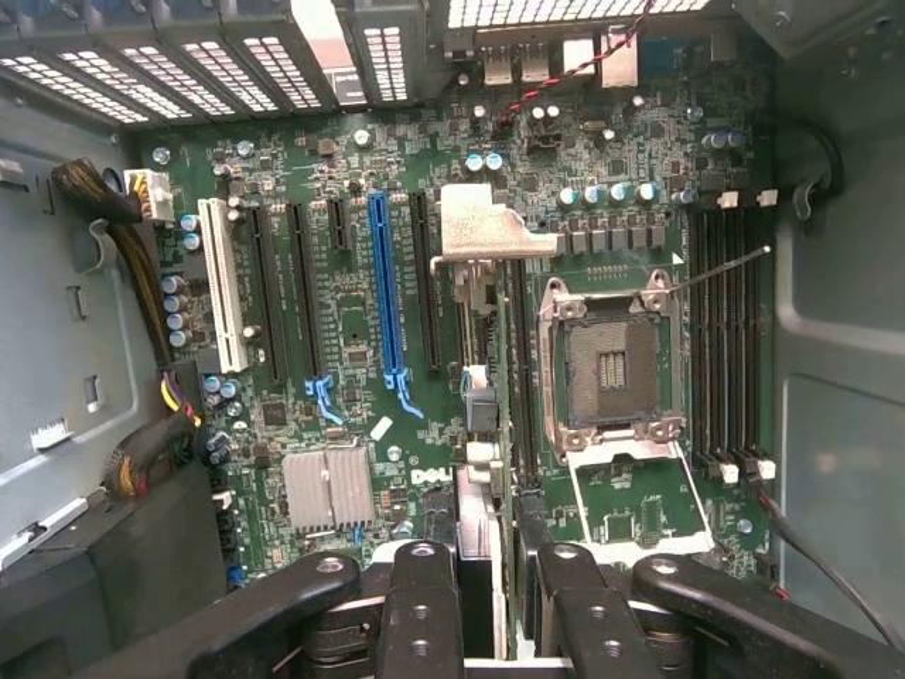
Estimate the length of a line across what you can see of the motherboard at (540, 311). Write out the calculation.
Actual size ~ 31.7 cm
Edges: (169, 316), (770, 308)
Apparent size = sqrt((770 - 169)**2 + (316 - 308)**2) = 601 px
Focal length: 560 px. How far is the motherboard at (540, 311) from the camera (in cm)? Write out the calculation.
Depth = focal length * actual size / apparent size = 560 * 31.7 / 601 = 29.5 cm
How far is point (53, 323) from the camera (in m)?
0.212
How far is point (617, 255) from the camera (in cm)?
29.2
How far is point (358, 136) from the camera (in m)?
0.278
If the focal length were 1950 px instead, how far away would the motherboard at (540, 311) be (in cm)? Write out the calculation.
Depth = focal length * actual size / apparent size = 1950 * 31.7 / 601 = 102.9 cm
